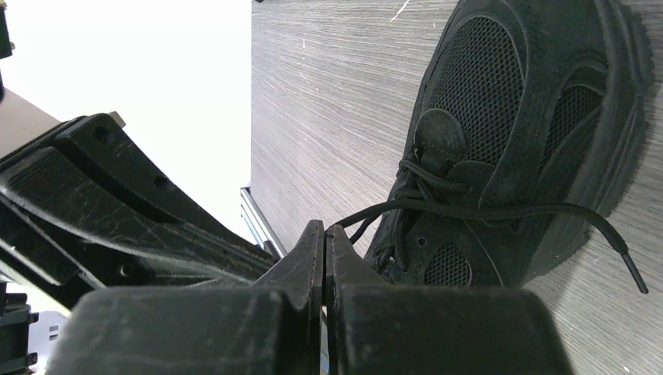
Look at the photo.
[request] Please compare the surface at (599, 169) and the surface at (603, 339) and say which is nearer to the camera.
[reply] surface at (599, 169)
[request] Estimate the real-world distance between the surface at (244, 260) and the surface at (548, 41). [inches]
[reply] 5.8
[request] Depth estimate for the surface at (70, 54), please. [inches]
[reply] 22.2
